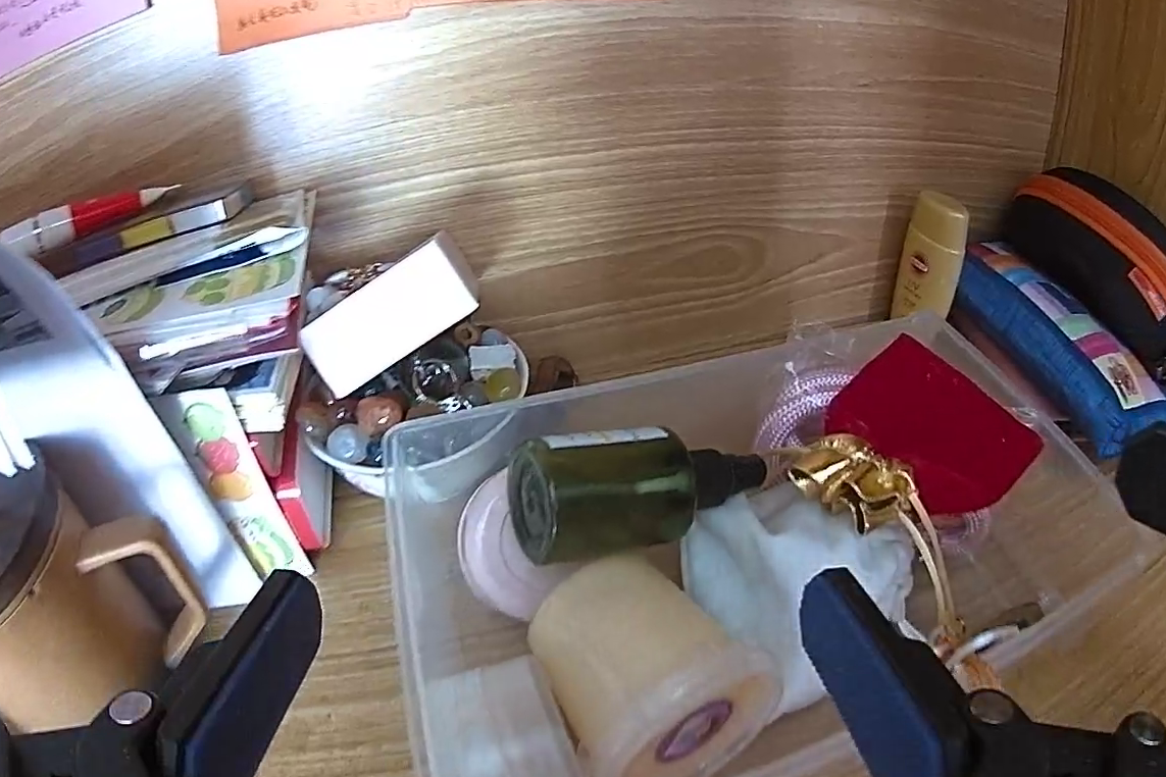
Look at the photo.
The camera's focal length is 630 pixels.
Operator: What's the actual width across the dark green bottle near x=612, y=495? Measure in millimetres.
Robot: Probably around 39 millimetres.
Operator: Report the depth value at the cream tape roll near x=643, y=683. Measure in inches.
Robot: Roughly 6.0 inches from the viewpoint.
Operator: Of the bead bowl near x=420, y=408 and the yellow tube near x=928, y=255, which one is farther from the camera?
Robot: The yellow tube, I'd say.
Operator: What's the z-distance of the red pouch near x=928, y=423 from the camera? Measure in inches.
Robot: That's 8.0 inches.
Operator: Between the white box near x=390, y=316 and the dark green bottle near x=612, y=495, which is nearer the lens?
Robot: The dark green bottle is nearer.
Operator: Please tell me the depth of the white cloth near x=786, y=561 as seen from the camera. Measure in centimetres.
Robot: Roughly 19.2 centimetres.
